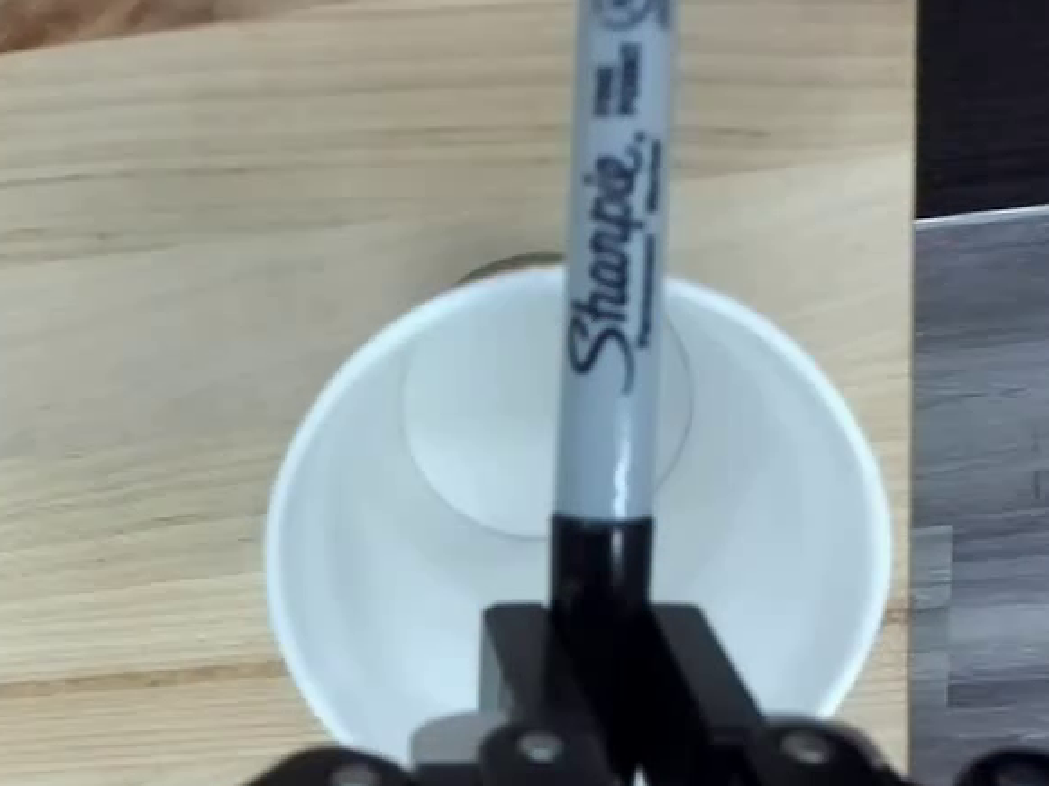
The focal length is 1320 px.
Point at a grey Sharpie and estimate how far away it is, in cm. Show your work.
Location: (615, 233)
Endpoints: (567, 256), (666, 261)
Apparent size = √((666 - 567)² + (261 - 256)²) = 99 px
Actual size ≈ 1.2 cm
Depth = focal length · actual size / apparent size = 1320 · 1.2 / 99 = 16.0 cm
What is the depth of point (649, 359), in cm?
15.8
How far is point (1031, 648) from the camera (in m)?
1.210
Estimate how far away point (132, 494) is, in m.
0.306
